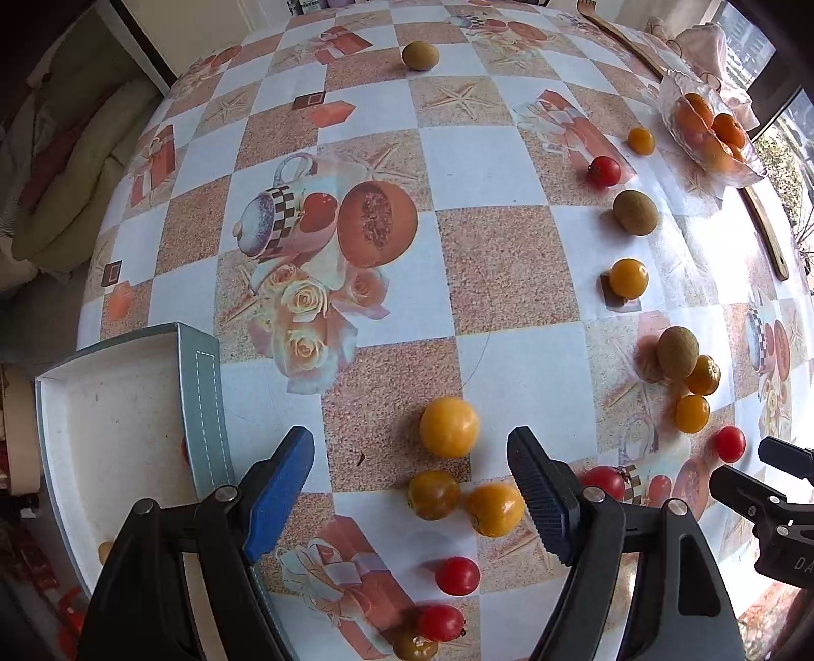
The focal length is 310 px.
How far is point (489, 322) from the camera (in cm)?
14.0
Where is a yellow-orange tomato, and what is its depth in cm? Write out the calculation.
Location: (451, 423)
Opposite edges: (439, 456), (459, 398)
Span in pixels = √((459 - 439)² + (456 - 398)²) = 61 px
Physical span ≈ 2.4 cm
Depth = focal length × physical span / span in pixels = 310 × 2.4 / 61 = 12.2 cm
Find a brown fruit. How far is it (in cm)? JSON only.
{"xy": [676, 350], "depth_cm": 11.3}
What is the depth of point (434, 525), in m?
0.128
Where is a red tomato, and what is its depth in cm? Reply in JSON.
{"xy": [456, 577], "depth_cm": 10.9}
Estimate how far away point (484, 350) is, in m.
0.139
